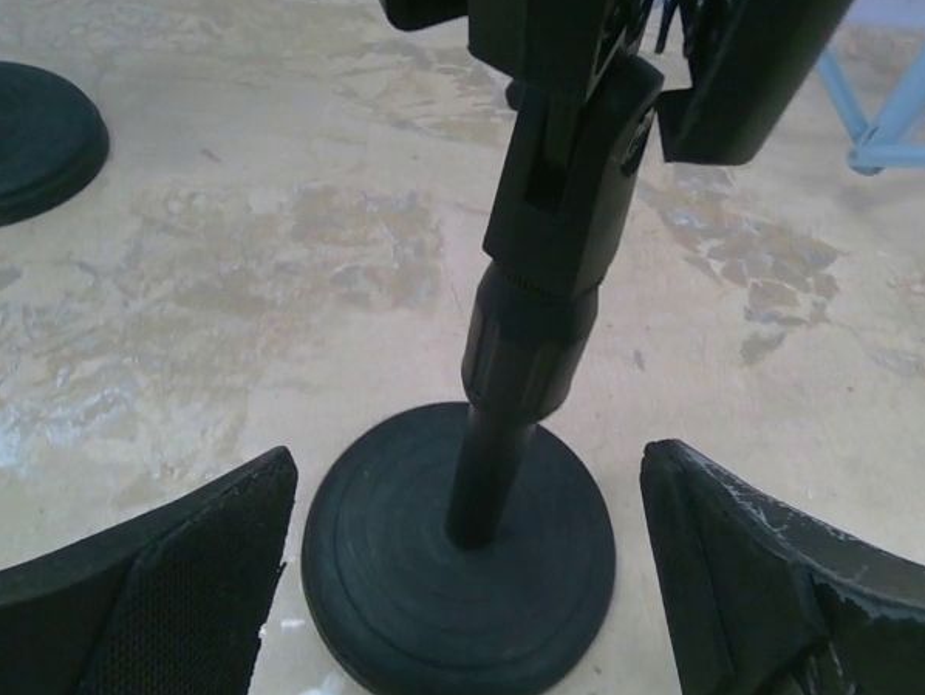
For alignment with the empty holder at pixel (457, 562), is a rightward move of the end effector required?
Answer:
no
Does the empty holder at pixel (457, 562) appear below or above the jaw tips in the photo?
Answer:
below
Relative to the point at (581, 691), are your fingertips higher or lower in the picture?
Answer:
higher
